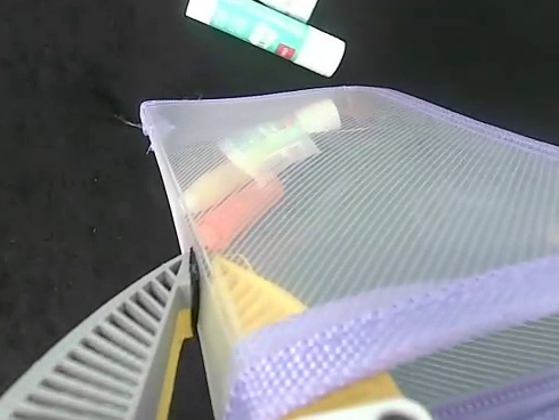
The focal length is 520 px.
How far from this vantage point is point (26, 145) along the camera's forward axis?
0.256 metres

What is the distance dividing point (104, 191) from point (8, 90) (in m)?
0.068

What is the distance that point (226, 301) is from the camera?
10.9 cm

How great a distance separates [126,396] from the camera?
8.6 cm

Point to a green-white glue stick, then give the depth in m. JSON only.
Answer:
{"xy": [266, 27], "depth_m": 0.283}

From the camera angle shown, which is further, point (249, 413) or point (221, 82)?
point (221, 82)

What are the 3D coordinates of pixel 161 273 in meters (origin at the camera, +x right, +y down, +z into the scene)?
(-0.028, 0.015, 0.125)

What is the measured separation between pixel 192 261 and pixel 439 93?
0.700 feet

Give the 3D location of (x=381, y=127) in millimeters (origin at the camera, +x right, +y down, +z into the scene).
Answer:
(55, -44, 280)

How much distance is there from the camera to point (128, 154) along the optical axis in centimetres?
26.8

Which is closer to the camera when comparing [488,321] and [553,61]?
[488,321]

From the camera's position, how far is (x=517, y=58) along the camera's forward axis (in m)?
0.301

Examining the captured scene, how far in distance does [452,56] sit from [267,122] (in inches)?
4.46

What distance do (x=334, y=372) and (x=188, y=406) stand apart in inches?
9.28

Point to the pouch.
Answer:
[382, 203]

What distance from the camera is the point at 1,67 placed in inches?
9.81

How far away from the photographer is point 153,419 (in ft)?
0.307

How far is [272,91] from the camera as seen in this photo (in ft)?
0.927
